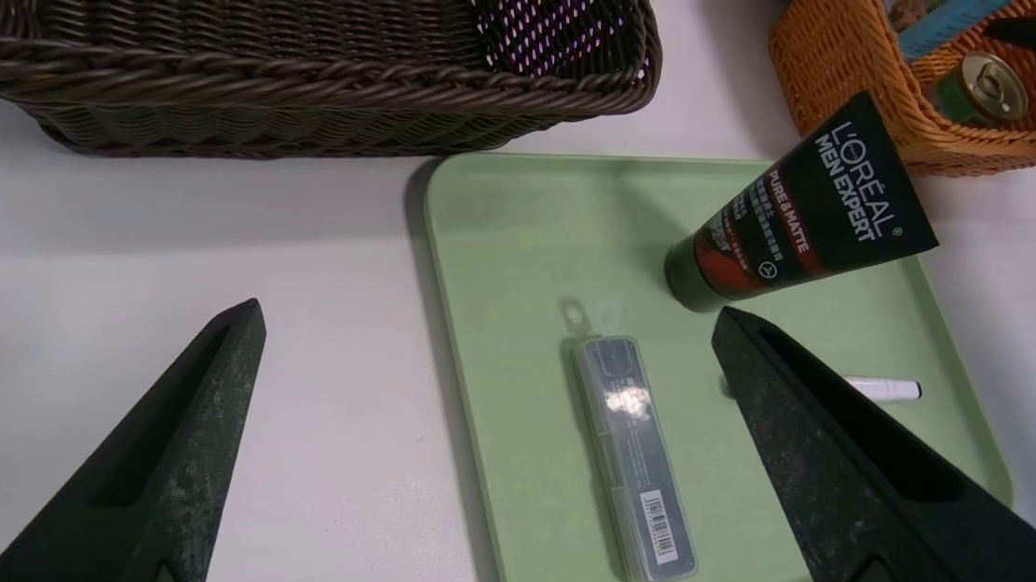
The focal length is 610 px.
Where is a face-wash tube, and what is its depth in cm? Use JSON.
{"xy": [827, 217], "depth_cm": 28.4}
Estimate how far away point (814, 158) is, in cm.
28.5
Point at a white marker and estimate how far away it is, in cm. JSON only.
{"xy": [894, 388], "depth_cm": 38.7}
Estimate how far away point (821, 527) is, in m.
0.09
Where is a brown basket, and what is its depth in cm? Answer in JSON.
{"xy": [239, 78], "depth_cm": 20.2}
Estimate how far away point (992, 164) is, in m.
0.49
